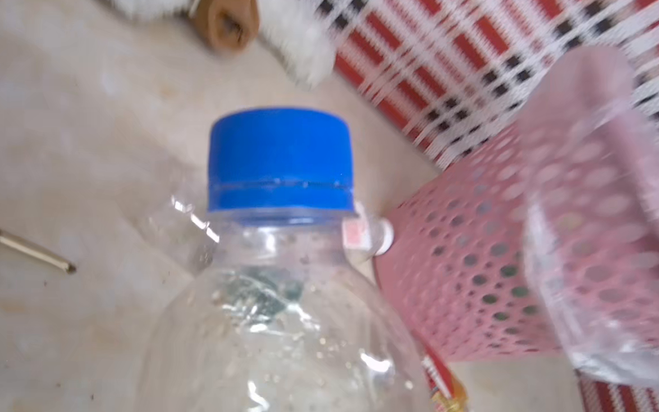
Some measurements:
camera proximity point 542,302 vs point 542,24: point 542,302
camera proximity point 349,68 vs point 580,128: point 580,128
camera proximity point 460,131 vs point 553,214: point 553,214
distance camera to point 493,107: 0.681 m
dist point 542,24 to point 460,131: 0.188 m
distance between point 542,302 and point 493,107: 0.433 m
